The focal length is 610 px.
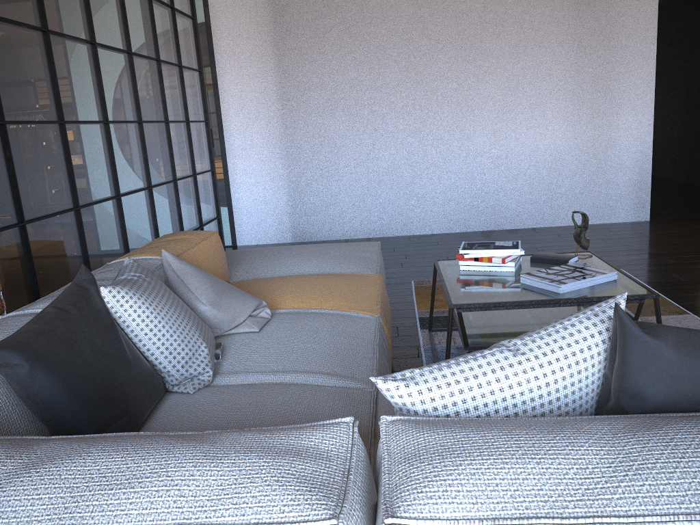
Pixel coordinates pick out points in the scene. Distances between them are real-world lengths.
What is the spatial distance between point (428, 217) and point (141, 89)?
307 cm

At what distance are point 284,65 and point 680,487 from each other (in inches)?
212

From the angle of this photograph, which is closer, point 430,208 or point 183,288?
point 183,288

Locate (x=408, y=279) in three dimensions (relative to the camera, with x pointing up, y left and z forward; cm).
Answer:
(-9, -41, 424)

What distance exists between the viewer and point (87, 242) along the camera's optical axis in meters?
2.79

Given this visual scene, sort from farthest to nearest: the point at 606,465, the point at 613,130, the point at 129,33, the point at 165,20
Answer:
the point at 613,130
the point at 165,20
the point at 129,33
the point at 606,465

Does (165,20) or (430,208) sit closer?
(165,20)

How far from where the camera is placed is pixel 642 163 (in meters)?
5.58

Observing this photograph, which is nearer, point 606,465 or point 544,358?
point 606,465

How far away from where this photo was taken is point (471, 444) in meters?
0.80

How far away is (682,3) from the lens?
7882 mm

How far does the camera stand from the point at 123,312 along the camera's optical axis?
1.61 metres

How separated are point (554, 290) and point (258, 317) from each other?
1124mm

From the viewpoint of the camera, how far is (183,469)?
0.81 metres

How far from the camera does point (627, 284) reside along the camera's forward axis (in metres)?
2.36

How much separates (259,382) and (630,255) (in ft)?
11.8

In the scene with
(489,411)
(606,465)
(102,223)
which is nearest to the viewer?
(606,465)

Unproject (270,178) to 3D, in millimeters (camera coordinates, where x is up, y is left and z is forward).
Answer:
(842, 765, 5820)

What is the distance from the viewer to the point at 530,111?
553 cm

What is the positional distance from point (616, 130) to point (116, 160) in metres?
4.41

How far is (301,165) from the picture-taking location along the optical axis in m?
5.77

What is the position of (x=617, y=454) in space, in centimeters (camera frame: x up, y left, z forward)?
(-24, -34, 77)

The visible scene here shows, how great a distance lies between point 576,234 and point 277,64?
3.67 m
